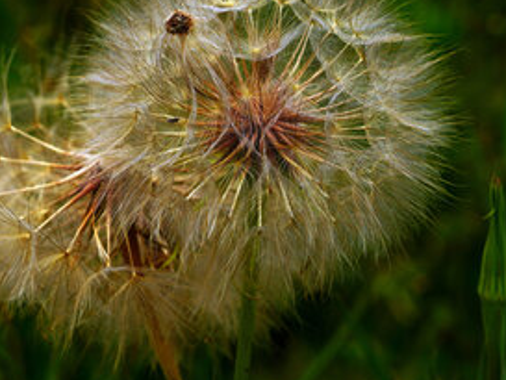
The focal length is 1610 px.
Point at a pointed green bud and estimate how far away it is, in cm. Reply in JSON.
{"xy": [497, 251], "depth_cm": 37.6}
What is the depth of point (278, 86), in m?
0.399
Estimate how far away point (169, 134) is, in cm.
39.4
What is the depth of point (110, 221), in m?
0.396
